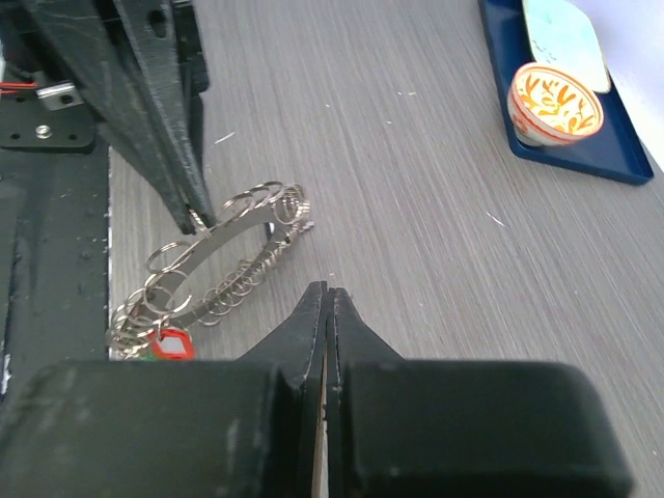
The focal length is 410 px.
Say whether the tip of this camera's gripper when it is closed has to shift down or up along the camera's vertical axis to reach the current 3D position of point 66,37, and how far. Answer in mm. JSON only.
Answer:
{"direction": "up", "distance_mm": 91}

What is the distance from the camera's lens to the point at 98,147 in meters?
0.347

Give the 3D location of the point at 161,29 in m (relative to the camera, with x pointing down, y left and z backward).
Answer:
(-0.084, 0.066, -0.154)

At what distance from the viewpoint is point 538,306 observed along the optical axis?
1.312 feet

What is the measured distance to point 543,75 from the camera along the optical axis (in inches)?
19.78

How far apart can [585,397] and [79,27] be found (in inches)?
7.00

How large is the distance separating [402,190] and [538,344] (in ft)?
0.651

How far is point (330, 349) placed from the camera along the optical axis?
0.089 meters

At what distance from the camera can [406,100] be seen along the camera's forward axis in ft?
1.605

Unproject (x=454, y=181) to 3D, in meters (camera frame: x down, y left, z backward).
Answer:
(-0.075, -0.134, -0.449)

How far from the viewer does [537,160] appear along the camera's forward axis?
0.501 metres

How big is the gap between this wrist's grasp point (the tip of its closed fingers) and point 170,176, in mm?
83

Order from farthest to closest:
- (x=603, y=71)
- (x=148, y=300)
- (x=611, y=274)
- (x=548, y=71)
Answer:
(x=603, y=71) → (x=548, y=71) → (x=611, y=274) → (x=148, y=300)

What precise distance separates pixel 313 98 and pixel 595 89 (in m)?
0.416

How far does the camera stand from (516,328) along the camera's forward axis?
38.1cm

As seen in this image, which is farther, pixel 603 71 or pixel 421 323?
pixel 603 71

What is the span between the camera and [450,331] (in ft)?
1.179

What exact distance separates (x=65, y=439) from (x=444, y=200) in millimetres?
428

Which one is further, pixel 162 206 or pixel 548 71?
pixel 548 71

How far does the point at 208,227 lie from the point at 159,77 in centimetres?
6.4

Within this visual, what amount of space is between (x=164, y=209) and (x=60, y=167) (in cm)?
8.9

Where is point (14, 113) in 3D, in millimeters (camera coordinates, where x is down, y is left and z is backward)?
(-112, 266, -334)

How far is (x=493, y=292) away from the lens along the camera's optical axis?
1.288ft

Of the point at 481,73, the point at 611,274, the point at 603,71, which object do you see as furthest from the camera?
the point at 603,71

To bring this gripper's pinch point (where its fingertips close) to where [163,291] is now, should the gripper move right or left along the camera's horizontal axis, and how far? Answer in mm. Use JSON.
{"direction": "left", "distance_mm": 79}

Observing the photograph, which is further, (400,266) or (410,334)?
(400,266)

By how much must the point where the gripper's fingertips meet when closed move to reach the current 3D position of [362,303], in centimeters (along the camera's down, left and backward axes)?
(2.9, -2.8, -19.9)
